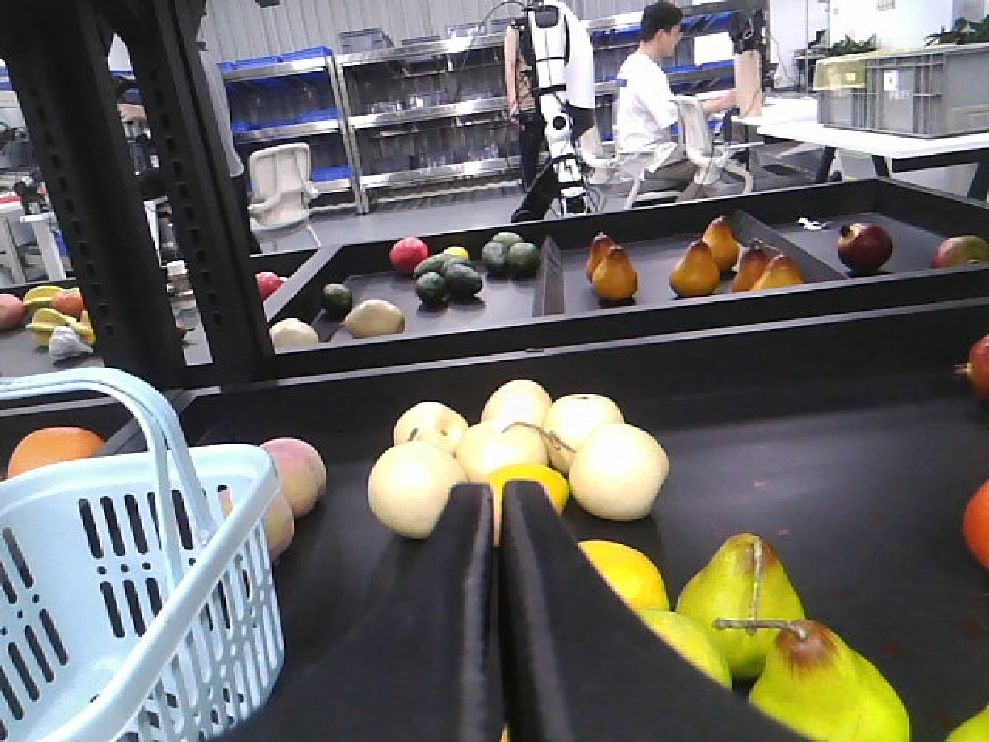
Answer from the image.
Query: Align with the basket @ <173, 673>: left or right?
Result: left
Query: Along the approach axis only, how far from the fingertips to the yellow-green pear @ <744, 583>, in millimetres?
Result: roughly 264 millimetres
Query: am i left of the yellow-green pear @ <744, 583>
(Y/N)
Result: Y
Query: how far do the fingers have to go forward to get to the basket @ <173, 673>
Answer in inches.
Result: roughly 7.3 inches
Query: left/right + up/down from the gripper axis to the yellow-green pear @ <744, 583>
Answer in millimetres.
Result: right by 149 millimetres; down by 218 millimetres
